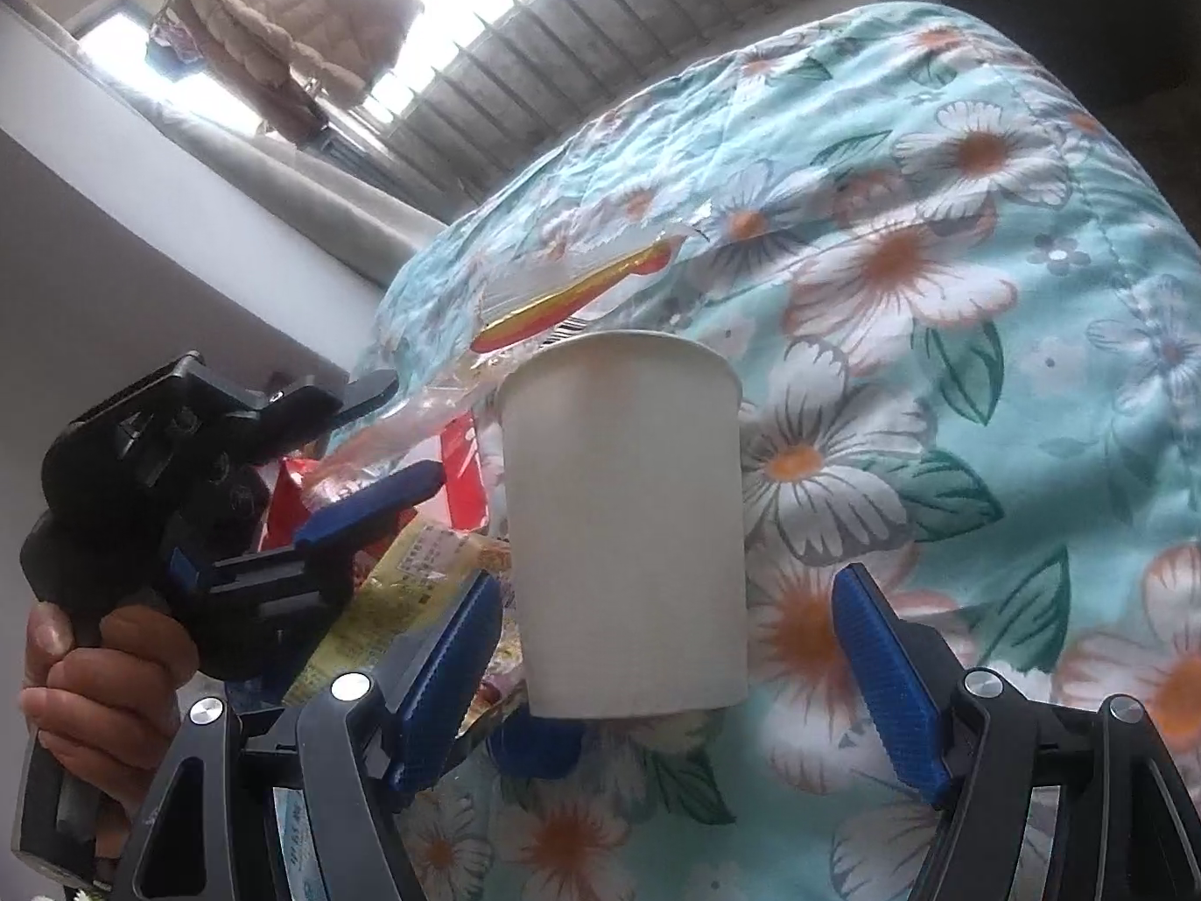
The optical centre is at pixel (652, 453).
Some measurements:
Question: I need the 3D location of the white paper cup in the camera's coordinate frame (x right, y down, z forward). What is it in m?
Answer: -0.007, 0.018, 0.112

